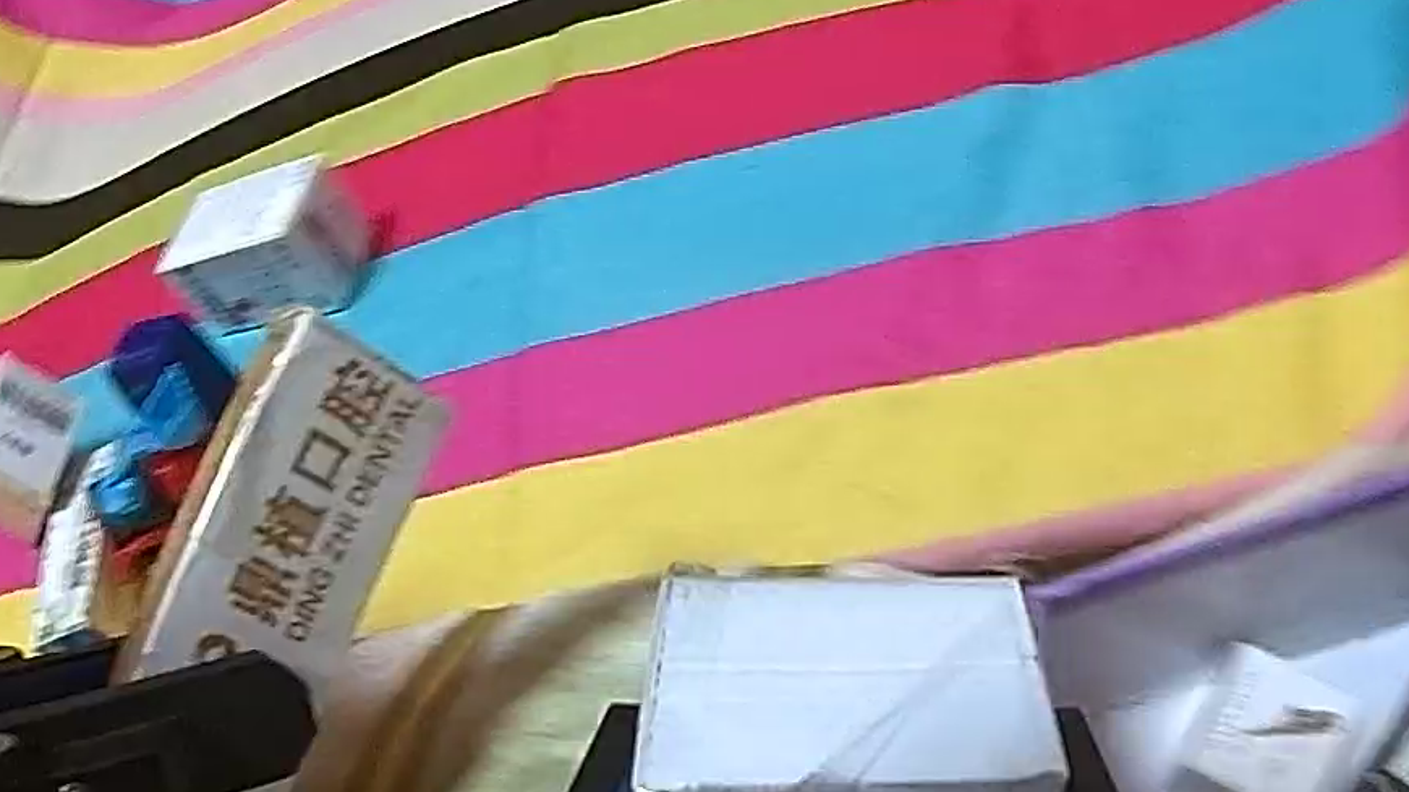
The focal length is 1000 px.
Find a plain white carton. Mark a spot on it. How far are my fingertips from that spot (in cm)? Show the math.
Where the fingertips would meet: pixel (855, 745), depth ≈ 12.9 cm
Plain white carton: pixel (852, 758), depth ≈ 9.4 cm
Ahead = object depth - fingertip depth = 9.4 - 12.9 = -3.5 cm
Right of the fingertips ≈ -0.1 cm
Down from the fingertips ≈ -0.9 cm
Total distance = sqrt(ahead^2 + right^2 + down^2) = sqrt((-3.5)^2 + (-0.1)^2 + (-0.9)^2) = 3.6 cm
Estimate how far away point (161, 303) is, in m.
0.338
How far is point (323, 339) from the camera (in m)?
0.121
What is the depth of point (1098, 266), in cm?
25.1
